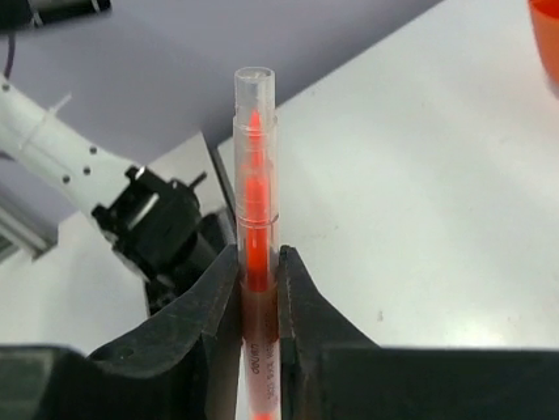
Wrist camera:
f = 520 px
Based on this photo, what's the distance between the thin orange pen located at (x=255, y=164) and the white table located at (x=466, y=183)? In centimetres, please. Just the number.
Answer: 41.1
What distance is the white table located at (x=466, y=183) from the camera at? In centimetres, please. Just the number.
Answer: 48.0
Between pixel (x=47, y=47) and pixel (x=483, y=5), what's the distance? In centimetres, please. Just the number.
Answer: 56.5
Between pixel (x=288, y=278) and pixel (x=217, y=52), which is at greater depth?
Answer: pixel (x=217, y=52)
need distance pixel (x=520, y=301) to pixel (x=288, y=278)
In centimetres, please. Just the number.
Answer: 32.7
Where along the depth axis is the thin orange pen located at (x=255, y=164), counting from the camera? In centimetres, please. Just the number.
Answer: 11.2
